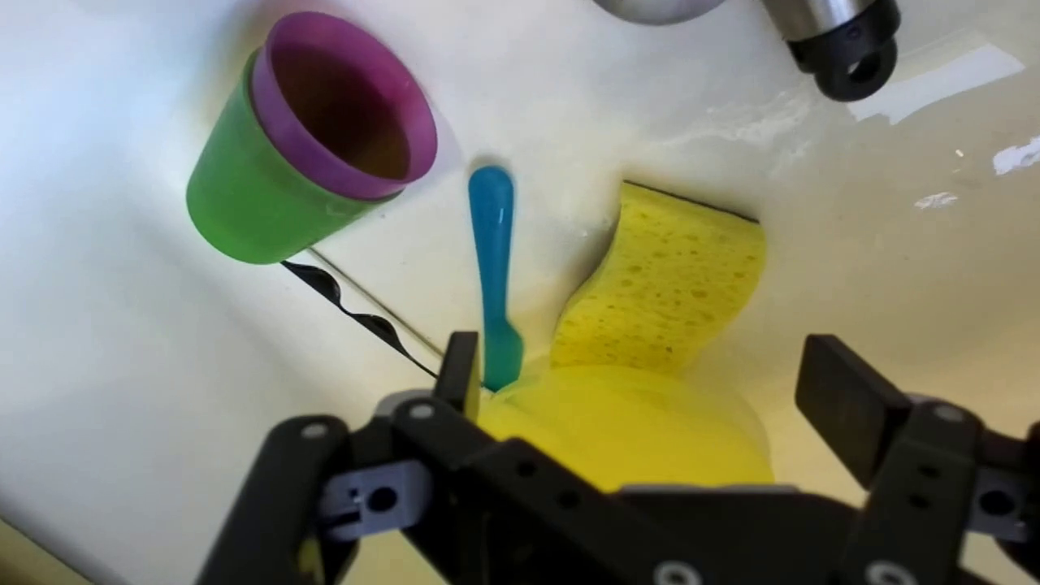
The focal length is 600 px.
For my lab report, what is the width of the yellow sponge at pixel <669, 287>?
1. 0.099 meters
2. 0.033 meters
3. 0.047 meters
4. 0.068 meters

4

Depth estimate for the yellow sponge at pixel <669, 287>, please.
1. 0.285 meters
2. 1.102 meters
3. 0.561 meters
4. 0.145 meters

1

The blue utensil — depth?
1. 0.185 meters
2. 0.286 meters

2

